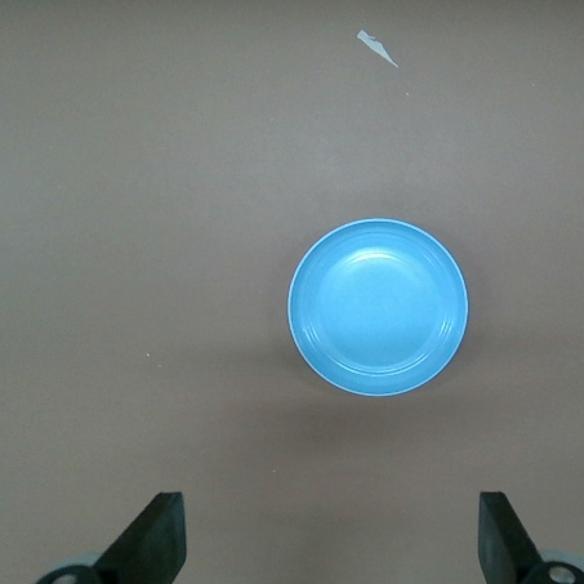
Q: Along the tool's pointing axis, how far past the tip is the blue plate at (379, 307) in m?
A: 0.405 m
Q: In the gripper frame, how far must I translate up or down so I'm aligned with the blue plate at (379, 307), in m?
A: Up: 0.035 m
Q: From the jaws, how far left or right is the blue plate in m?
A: Right: 0.026 m
